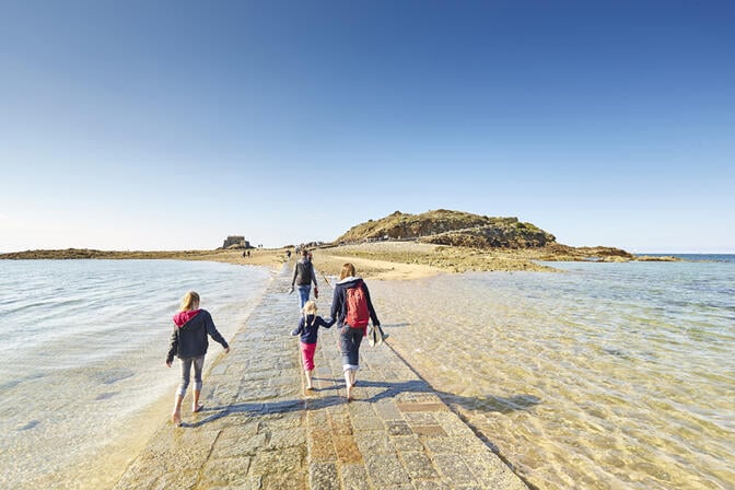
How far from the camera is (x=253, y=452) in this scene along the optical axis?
3.41 m

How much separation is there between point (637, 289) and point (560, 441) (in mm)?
20237

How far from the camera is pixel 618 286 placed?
68.0 ft

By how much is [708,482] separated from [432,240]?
6287 cm

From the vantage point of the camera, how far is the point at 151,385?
250 inches

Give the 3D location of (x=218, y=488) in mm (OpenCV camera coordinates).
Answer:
(-1298, 2116, 2863)

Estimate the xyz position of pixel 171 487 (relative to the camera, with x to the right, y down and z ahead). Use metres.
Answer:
(-1.74, 2.14, 2.91)

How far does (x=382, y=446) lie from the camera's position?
3430mm

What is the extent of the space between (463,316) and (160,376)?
349 inches

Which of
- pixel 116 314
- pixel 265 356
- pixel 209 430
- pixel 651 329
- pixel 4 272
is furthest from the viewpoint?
pixel 4 272

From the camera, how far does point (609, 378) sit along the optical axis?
623cm

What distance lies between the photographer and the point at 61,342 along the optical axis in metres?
9.26

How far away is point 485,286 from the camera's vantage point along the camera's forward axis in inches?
771

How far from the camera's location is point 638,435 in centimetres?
434

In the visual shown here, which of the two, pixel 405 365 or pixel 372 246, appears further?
pixel 372 246

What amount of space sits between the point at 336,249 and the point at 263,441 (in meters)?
58.6

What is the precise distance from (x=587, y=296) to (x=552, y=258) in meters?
43.4

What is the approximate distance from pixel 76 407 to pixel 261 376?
3090mm

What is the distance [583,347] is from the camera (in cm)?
812

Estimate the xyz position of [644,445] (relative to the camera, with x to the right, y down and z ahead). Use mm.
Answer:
(3484, 2522, 4137)

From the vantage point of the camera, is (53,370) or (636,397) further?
(53,370)

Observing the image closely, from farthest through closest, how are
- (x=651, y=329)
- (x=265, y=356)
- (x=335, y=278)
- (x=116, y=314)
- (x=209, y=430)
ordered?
(x=335, y=278), (x=116, y=314), (x=651, y=329), (x=265, y=356), (x=209, y=430)
